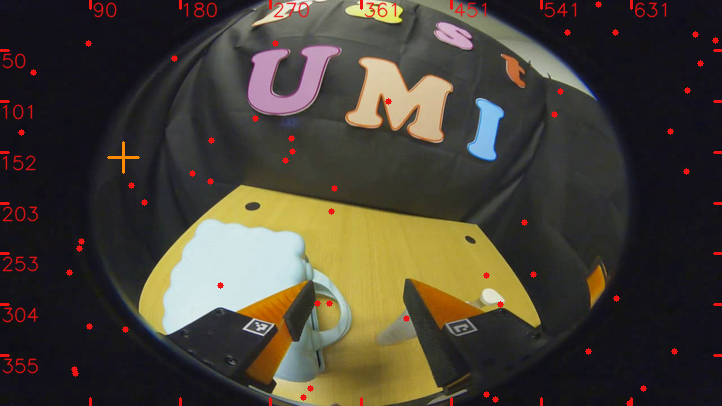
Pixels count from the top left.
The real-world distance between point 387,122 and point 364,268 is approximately 20.0 in.
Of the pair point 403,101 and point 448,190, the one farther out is point 448,190.
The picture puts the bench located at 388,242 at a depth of 21.2 in.
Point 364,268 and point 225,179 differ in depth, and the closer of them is point 364,268.
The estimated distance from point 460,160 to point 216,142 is 38.6 in.
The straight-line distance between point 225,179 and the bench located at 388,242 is 28.2 in.
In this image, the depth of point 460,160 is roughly 23.6 in.
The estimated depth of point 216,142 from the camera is 20.3 in.
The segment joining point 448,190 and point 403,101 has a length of 16.5 in.
